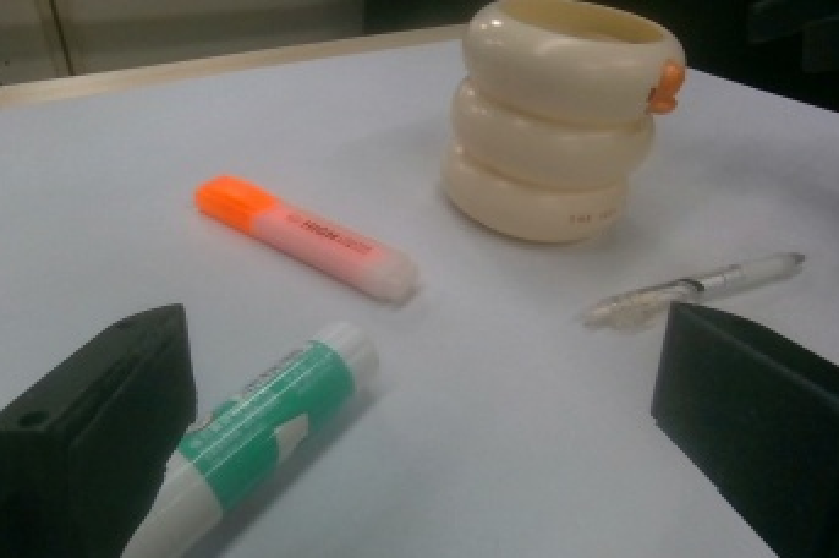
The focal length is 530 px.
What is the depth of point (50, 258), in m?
0.236
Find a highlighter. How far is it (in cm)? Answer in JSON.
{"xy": [363, 263], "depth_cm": 23.1}
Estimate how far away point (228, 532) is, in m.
0.152
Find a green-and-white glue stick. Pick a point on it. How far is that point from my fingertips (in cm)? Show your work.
Where the fingertips would meet: at (417, 329), depth: about 11.4 cm
Green-and-white glue stick: at (233, 449), depth: about 14.7 cm
Forward = object depth - fingertip depth = 14.7 - 11.4 = 3.3 cm
Right of the fingertips: about -4.8 cm
Down from the fingertips: about 3.5 cm
Distance = sqrt(forward^2 + right^2 + down^2) = sqrt(3.3^2 + (-4.8)^2 + 3.5^2) = 6.8 cm
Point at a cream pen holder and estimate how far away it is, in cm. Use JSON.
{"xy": [576, 67], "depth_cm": 21.7}
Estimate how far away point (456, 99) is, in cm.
27.1
